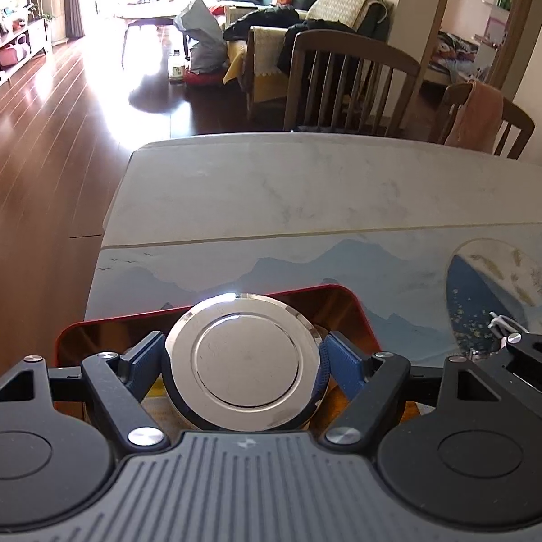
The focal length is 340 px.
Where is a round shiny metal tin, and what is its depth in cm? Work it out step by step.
Location: (243, 353)
Edges: (170, 359), (319, 365)
Span in the image = √((319 − 170)² + (365 − 359)²) = 149 px
Real span ≈ 6.2 cm
Distance = focal length × real span / span in the image = 340 × 6.2 / 149 = 14.1 cm
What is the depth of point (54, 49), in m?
3.057
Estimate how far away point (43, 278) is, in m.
1.129
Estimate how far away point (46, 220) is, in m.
1.312
